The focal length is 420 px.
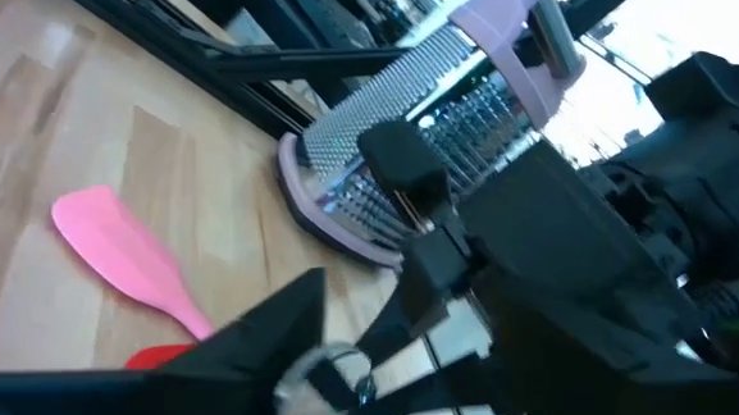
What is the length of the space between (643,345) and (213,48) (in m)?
0.357

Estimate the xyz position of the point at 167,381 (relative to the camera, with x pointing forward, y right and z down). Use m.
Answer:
(0.038, -0.019, 0.016)

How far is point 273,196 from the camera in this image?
327mm

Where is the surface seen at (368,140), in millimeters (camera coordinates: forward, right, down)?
(187, -1, -30)

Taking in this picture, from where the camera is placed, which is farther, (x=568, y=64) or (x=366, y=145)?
(x=568, y=64)

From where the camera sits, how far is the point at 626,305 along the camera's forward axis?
0.308 feet

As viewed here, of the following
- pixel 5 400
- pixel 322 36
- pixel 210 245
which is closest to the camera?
pixel 5 400

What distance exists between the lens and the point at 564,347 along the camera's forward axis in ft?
0.237

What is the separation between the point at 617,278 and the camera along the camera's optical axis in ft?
0.315

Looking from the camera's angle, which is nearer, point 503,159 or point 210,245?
point 210,245

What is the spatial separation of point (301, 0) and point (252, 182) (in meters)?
0.377

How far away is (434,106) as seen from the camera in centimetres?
30.6

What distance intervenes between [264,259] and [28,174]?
12.8 centimetres

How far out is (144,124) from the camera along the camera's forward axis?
0.840ft

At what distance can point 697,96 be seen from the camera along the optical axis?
6.68 inches

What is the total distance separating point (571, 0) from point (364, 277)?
0.323m

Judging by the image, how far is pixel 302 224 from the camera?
330mm

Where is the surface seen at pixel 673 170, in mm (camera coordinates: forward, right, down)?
(152, 112, -14)

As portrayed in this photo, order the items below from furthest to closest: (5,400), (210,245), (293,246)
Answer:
(293,246), (210,245), (5,400)

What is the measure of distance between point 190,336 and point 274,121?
0.830 feet

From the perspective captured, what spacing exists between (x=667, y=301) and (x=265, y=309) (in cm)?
9.1

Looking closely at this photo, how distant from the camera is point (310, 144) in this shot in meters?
0.345

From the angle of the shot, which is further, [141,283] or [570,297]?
[141,283]
